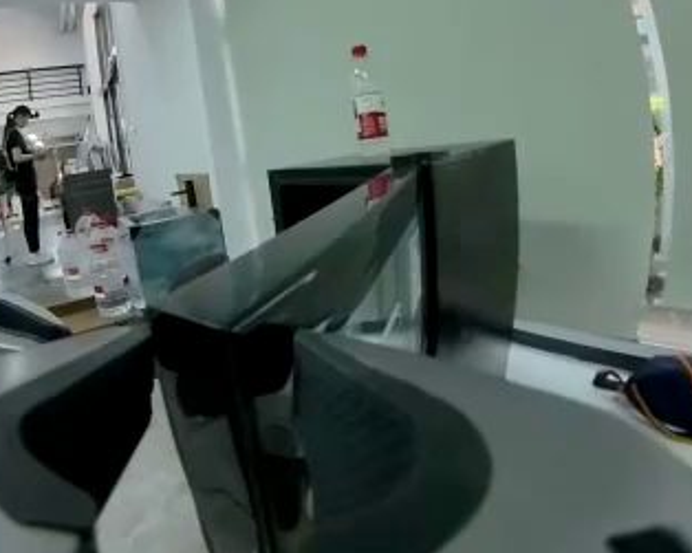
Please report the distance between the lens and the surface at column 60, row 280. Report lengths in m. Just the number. 2.15
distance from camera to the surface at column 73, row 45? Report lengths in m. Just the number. 3.88
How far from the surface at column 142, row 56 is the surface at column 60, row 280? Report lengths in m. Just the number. 2.11
